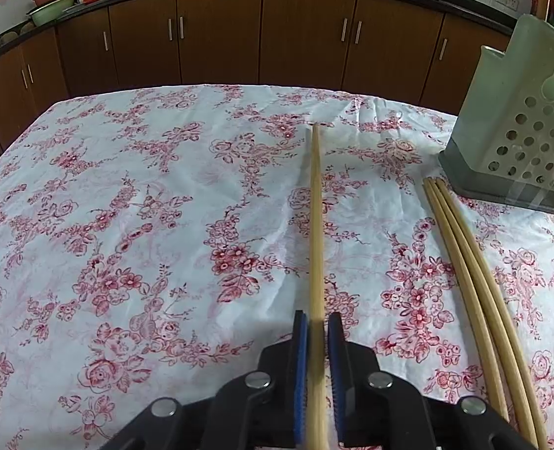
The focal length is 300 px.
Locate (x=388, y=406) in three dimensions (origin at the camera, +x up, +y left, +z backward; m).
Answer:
(-0.044, -0.026, -0.060)

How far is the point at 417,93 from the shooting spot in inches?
47.32

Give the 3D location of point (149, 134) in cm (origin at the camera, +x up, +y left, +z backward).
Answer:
(7.8, 11.0, -23.6)

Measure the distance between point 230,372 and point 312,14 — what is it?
1308 mm

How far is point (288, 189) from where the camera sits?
0.615 feet

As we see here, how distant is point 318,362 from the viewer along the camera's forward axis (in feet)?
0.37

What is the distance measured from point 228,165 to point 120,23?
4.808ft

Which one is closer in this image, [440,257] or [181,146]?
[440,257]

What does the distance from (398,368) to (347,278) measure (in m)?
0.05

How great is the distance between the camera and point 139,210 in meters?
0.17

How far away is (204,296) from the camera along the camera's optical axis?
13.6 cm

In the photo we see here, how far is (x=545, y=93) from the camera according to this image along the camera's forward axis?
0.12m

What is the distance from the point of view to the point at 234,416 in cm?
6.1

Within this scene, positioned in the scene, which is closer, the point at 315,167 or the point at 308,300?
the point at 308,300

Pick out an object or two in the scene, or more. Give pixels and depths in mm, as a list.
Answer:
- perforated green utensil holder (535, 134): 143 mm
- floral table (120, 233): 161 mm
- single chopstick (316, 243): 156 mm

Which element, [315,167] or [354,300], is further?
[315,167]

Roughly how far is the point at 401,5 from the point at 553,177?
3.885ft

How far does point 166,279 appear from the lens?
0.14 m
